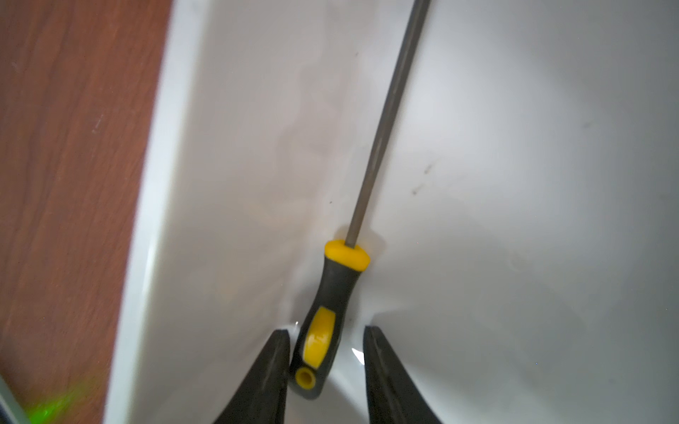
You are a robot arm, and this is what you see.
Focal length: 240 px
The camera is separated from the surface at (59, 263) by 14.4 centimeters.
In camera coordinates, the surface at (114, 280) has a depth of 13.3 centimeters.
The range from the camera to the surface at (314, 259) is 9.8 centimeters.
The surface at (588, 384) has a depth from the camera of 7.6 centimeters.
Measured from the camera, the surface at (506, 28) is 7.2 centimeters away.
